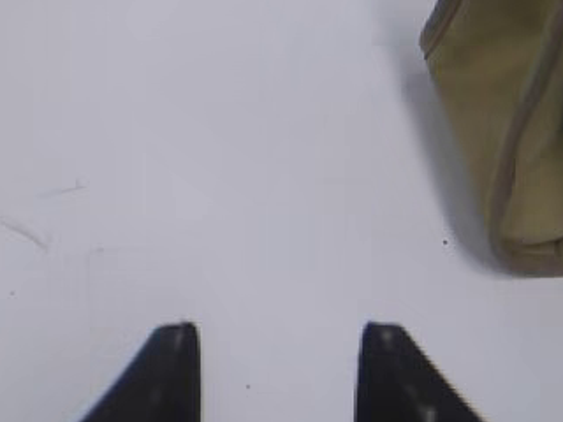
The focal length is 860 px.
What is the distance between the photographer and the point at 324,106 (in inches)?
19.32

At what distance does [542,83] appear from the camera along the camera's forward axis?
0.36 m

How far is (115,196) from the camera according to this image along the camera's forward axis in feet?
1.47

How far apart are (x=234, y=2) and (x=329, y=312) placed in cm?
23.1

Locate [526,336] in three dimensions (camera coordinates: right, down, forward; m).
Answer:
(0.112, 0.057, 0.406)

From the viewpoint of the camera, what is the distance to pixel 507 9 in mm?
416

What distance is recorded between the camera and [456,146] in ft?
1.56

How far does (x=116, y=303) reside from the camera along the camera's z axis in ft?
1.35

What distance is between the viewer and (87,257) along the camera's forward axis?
426 millimetres

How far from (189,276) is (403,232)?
0.362 feet

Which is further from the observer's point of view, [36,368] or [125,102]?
[125,102]

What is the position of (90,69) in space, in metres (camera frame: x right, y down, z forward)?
(-0.113, -0.084, 0.505)

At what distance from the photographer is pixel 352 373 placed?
1.288ft

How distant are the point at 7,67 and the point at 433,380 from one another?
454 millimetres

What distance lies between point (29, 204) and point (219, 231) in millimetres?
100

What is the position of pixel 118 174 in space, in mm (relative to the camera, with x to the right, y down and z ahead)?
(-87, -19, 458)

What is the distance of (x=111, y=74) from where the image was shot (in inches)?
19.79

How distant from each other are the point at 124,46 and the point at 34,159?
0.320ft

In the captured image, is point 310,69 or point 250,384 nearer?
point 250,384
